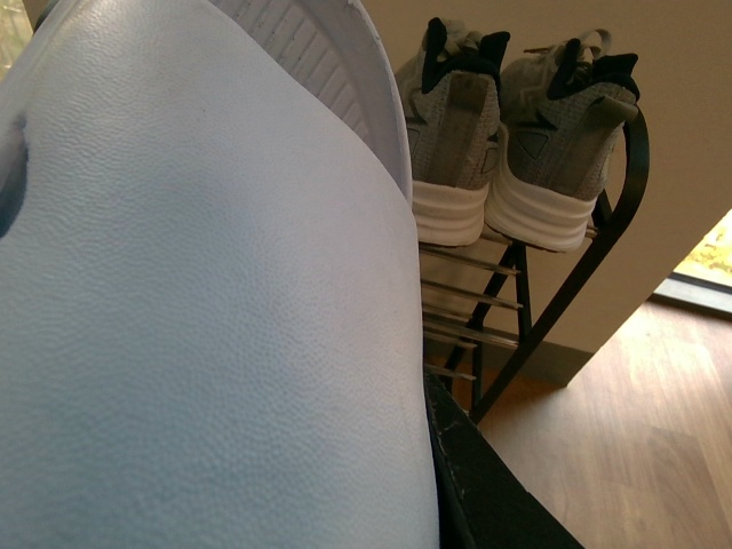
If I drew a straight line from the point at (x=455, y=503) to the pale blue rubber slide seen at (x=205, y=320), how long would it be?
Options: 4 centimeters | 9 centimeters | 42 centimeters | 19 centimeters
-> 4 centimeters
what depth is the point at (x=141, y=519) at
Options: 3 centimeters | 10 centimeters | 1 centimeter | 5 centimeters
-> 5 centimeters
does the point at (x=173, y=114) exceed 4 centimeters in distance from the camera
Options: Yes | No
-> Yes
In three-dimensional space, how far apart are the point at (x=261, y=279) and the point at (x=117, y=402)?
Options: 1 centimeter | 2 centimeters | 4 centimeters
-> 2 centimeters
Please report the distance between the lens and the pale blue rubber slide seen at (x=205, y=320).
Options: 11 centimeters | 6 centimeters
-> 6 centimeters
